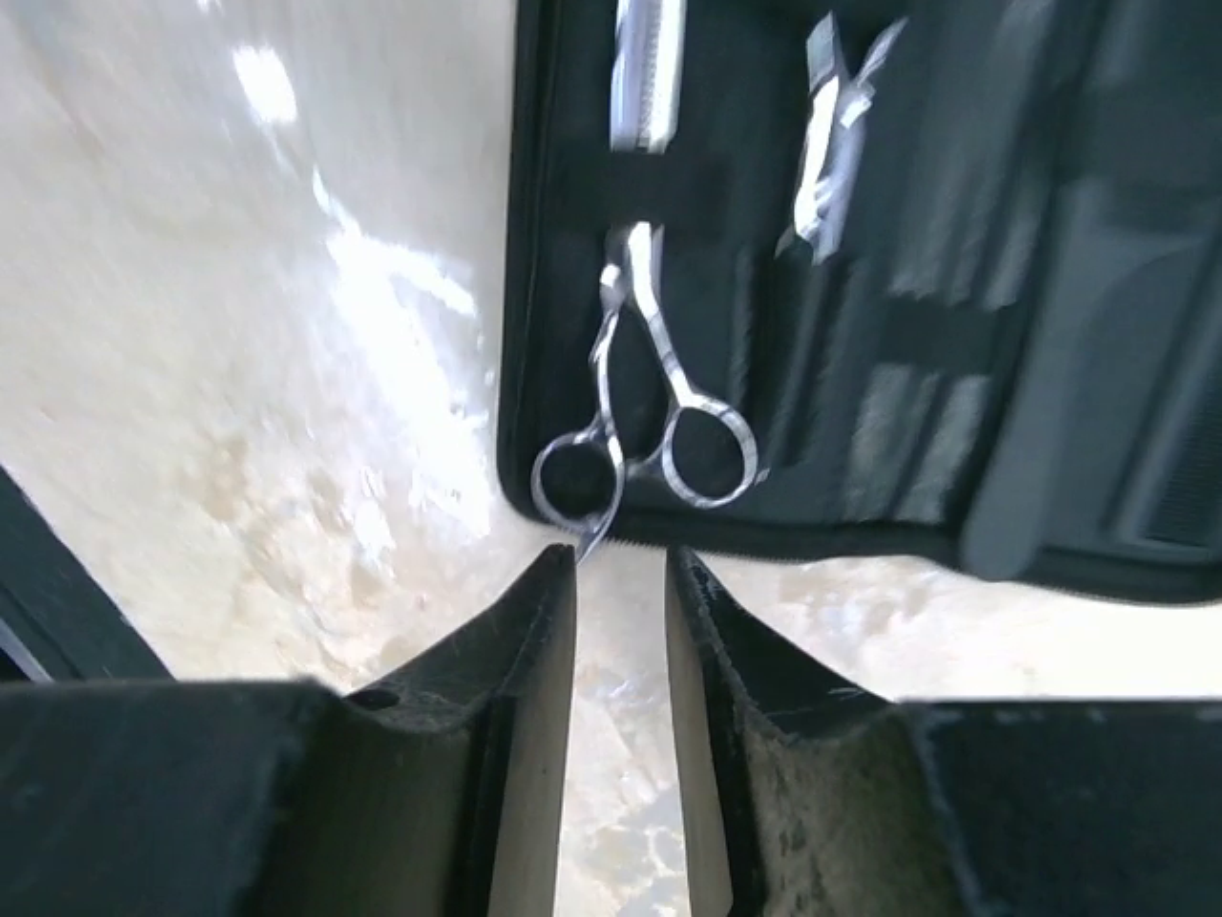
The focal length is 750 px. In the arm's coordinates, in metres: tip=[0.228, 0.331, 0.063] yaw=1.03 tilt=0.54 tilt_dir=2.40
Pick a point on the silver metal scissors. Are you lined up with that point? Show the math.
Silver metal scissors: at (652, 96)
Going straight down, the gripper lands at: (599, 480)
Gap right in the picture ≈ 0.012 m
Gap up in the picture ≈ 0.088 m
Picture right, in the arm's axes = (cos(yaw), sin(yaw)) = (cos(1.03), sin(1.03)) = (0.515, 0.857)
Picture up, in the arm's axes = (-sin(yaw), cos(yaw)) = (-0.857, 0.515)
Move = gap right * picture right + gap up * picture up = 0.012 * (0.515, 0.857) + 0.088 * (-0.857, 0.515) = (-0.069, 0.056) m
New position = tip + move = (0.228, 0.331) + (-0.069, 0.056) = (0.159, 0.387) m
Length of the move = sqrt((-0.069)^2 + 0.056^2) = 0.089 m
Lined up (within 0.02 m)? 0.089 >= 0.02, so no
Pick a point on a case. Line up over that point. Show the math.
Case: at (982, 392)
Going straight down, the gripper lands at: (599, 480)
Gap right in the picture ≈ 0.101 m
Gap up in the picture ≈ 0.020 m
Picture right, in the arm's axes = (cos(yaw), sin(yaw)) = (cos(1.03), sin(1.03)) = (0.515, 0.857)
Picture up, in the arm's axes = (-sin(yaw), cos(yaw)) = (-0.857, 0.515)
Move = gap right * picture right + gap up * picture up = 0.101 * (0.515, 0.857) + 0.020 * (-0.857, 0.515) = (0.035, 0.097) m
New position = tip + move = (0.228, 0.331) + (0.035, 0.097) = (0.263, 0.428) m
Length of the move = sqrt(0.035^2 + 0.097^2) = 0.103 m
Lined up already (within 0.02 m)? 0.103 >= 0.02, so no
